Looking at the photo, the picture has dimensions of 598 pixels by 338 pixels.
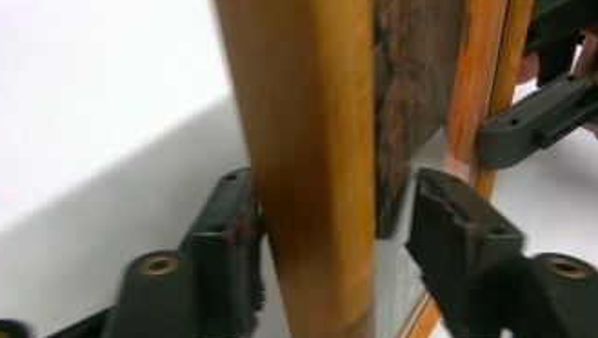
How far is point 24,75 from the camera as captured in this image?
8.01 inches

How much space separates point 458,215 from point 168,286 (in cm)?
5.6

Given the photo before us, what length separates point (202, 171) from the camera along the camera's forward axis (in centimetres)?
19.4

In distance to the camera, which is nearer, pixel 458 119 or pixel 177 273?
pixel 177 273

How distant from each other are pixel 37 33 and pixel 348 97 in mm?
237

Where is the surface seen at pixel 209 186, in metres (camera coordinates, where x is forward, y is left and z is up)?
(0.190, 0.043, -0.008)

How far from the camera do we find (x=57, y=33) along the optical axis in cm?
22.9

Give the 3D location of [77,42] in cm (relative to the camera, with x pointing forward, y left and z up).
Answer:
(22.8, 12.6, 7.2)

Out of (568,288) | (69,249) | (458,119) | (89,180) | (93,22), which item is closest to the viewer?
(568,288)

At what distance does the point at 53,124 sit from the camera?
18.9 centimetres

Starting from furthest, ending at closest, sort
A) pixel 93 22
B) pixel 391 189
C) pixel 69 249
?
pixel 93 22, pixel 69 249, pixel 391 189

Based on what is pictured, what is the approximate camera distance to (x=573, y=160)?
28.1 cm

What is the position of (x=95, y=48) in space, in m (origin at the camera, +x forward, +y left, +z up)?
(0.229, 0.116, 0.069)

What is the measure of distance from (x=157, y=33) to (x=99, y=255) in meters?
0.152

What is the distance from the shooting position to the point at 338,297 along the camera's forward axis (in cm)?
7.5

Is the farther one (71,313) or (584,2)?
(584,2)

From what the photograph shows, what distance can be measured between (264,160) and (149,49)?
19.9 cm

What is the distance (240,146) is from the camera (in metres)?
0.210

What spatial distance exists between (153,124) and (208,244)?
14.8 cm

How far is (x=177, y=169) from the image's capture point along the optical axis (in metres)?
0.191

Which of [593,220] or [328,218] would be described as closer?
[328,218]

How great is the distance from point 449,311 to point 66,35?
0.808ft

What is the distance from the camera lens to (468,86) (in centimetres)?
12.8
